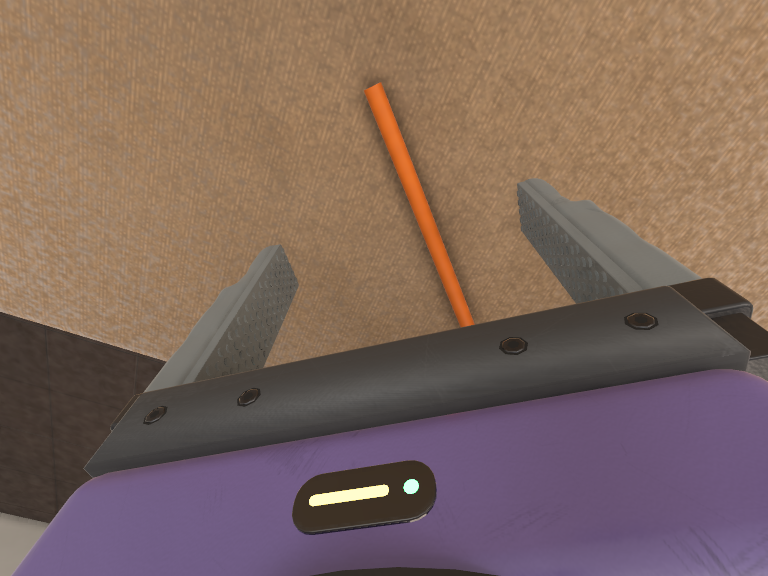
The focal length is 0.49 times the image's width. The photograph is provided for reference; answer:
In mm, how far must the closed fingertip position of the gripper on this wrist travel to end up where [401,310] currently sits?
76

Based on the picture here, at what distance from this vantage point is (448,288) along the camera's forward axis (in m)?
0.231

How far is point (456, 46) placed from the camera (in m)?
0.177

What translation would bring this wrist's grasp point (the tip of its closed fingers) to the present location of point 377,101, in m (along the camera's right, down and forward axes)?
(-0.010, -0.063, -0.003)

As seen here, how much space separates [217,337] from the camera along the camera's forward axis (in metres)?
0.123

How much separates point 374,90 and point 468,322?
0.463 feet

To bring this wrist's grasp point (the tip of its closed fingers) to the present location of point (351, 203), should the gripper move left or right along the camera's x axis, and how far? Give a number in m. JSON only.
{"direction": "left", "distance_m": 0.025}

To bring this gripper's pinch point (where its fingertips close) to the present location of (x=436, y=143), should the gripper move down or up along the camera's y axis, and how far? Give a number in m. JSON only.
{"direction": "up", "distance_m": 0.050}

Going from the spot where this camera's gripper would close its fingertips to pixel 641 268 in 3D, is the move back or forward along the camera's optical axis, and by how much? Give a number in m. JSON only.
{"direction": "back", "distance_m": 0.091}

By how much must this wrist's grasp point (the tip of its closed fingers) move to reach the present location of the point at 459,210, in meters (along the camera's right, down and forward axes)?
(0.034, -0.019, 0.031)

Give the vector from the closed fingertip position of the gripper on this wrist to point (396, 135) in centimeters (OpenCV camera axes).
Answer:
(-0.1, -5.0, 0.5)

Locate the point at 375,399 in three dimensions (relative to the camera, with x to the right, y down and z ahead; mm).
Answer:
(-1, 19, 65)

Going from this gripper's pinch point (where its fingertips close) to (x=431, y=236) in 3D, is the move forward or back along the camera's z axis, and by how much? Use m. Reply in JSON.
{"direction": "forward", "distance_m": 0.030}

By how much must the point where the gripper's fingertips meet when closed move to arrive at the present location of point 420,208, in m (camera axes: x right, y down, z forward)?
(0.012, -0.018, 0.022)

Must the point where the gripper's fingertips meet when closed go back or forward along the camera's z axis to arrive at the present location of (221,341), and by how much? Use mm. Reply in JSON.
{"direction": "back", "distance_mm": 62}

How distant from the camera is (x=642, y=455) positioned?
45mm

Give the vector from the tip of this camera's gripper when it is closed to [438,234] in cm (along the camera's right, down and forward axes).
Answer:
(2.3, -0.6, 3.2)

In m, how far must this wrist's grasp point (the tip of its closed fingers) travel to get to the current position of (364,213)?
0.043
